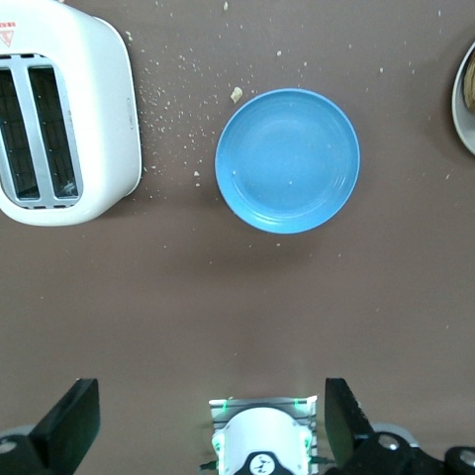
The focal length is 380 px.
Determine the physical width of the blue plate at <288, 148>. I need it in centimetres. Roughly 19.6 cm
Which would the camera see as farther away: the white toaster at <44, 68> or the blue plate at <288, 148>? The blue plate
